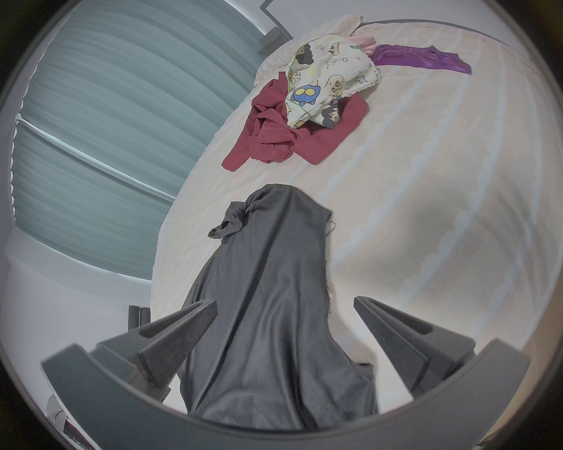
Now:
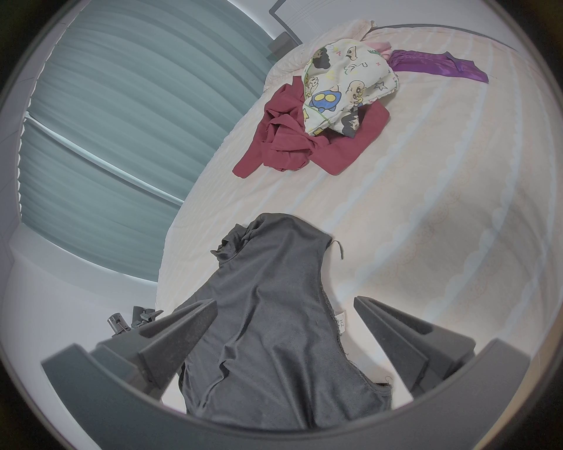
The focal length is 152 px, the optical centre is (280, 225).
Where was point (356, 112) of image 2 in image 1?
[335, 105]
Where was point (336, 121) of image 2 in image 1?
[316, 113]
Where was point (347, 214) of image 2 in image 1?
[326, 200]
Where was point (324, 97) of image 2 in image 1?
[304, 91]
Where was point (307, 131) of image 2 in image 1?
[289, 124]
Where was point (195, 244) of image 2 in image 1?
[188, 238]
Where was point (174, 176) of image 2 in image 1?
[166, 172]
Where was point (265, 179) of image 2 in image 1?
[252, 171]
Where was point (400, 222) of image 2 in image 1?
[374, 205]
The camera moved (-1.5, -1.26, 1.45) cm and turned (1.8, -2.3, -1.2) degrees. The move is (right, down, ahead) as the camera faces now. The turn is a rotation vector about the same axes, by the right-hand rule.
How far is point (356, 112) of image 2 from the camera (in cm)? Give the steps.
Match in image 1: (335, 105)
Lens distortion: too large to triangulate
Depth by eye ≈ 18.8 cm
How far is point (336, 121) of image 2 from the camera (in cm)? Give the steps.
Match in image 1: (316, 113)
Lens distortion: too large to triangulate
Depth by eye ≈ 19.6 cm
